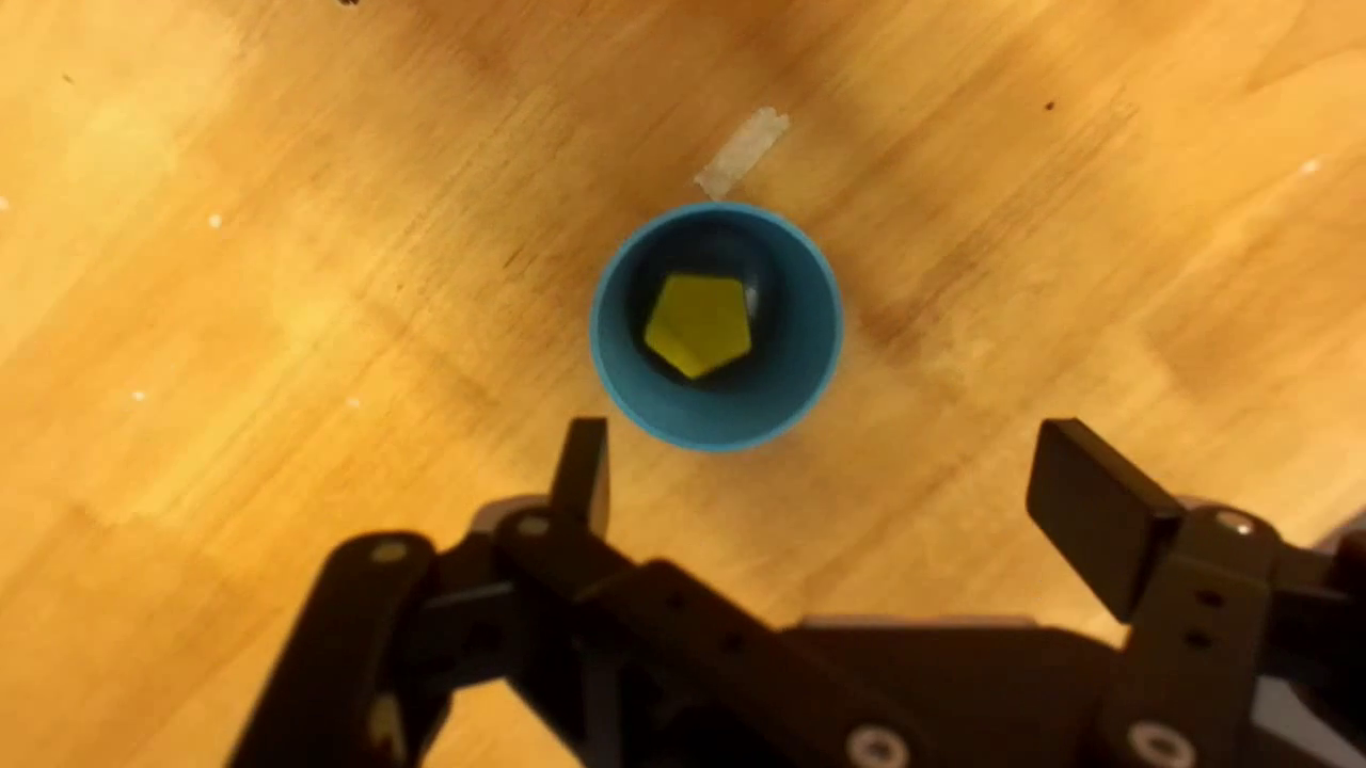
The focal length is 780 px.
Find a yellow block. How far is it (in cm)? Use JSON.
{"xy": [700, 324], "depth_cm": 29.8}
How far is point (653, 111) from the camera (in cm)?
29.8
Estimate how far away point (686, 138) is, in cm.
30.1
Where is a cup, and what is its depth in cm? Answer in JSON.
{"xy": [792, 357], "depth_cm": 27.2}
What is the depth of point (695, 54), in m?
0.294
